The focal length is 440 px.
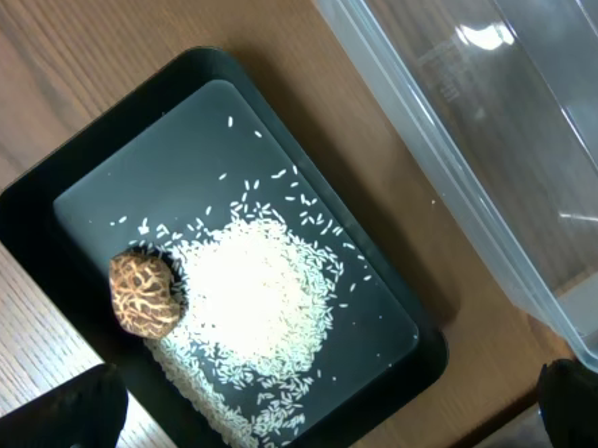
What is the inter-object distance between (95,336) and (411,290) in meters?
0.225

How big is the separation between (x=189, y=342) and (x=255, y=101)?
181 millimetres

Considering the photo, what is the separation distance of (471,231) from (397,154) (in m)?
0.078

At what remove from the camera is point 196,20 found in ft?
1.047

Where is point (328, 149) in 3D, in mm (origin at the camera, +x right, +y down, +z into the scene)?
(22, -55, 323)

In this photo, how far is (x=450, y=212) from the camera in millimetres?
323

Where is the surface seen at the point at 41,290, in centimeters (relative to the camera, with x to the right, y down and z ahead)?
(-16.9, 4.4, 30.0)

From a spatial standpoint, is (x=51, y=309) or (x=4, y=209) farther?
(x=51, y=309)

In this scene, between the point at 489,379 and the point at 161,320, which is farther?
the point at 489,379

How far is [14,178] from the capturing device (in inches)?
12.87

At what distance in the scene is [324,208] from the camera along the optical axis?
0.322 m

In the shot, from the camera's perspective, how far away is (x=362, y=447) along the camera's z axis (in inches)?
13.16

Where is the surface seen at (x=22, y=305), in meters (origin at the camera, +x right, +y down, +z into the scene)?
(-0.200, 0.059, 0.332)

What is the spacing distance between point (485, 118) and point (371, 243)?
0.417 feet

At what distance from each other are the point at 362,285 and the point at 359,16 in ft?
0.601

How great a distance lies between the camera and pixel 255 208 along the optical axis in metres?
0.323

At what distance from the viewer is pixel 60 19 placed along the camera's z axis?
1.052ft

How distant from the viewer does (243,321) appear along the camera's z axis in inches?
12.94

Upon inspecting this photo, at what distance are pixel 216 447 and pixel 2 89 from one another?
30.0cm

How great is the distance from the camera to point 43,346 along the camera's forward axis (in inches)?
13.10
